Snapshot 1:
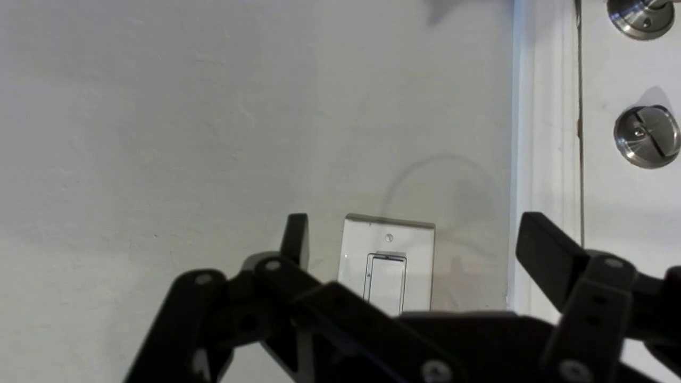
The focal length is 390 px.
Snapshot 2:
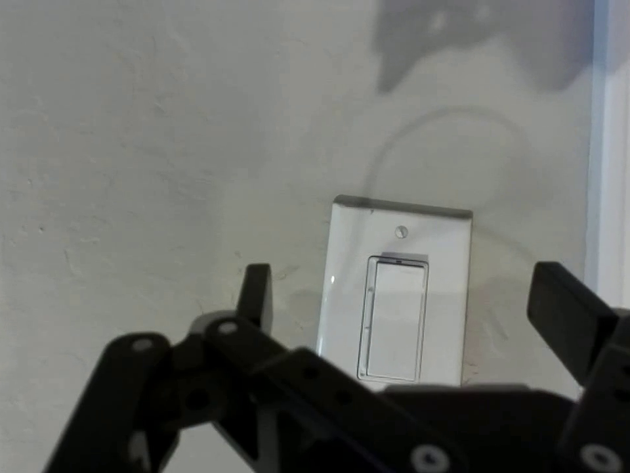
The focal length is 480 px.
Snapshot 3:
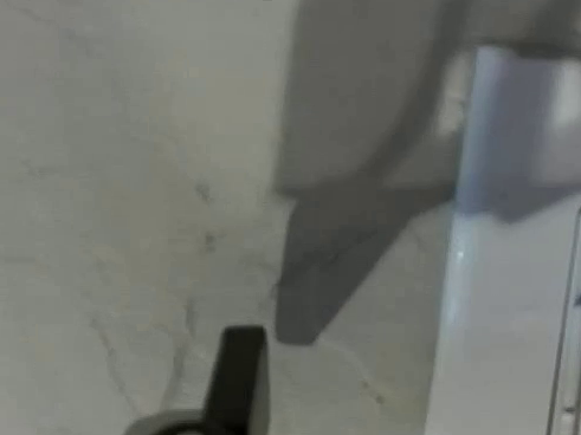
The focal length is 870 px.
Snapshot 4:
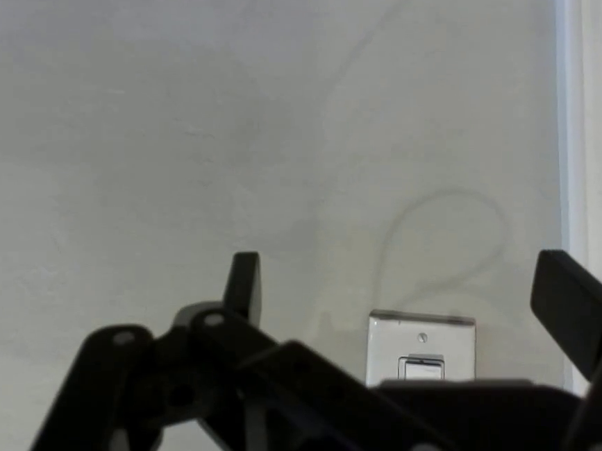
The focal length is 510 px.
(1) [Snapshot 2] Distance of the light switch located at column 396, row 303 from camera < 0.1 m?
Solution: nope
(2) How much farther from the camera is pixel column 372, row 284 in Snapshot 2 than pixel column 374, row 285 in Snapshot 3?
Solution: 0.091 m
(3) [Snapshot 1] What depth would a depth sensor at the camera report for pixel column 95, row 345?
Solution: around 0.322 m
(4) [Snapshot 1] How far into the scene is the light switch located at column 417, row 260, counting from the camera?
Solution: around 0.334 m
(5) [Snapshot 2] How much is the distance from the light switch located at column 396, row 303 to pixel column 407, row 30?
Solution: around 0.164 m
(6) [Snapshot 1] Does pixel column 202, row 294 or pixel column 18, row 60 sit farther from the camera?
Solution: pixel column 18, row 60
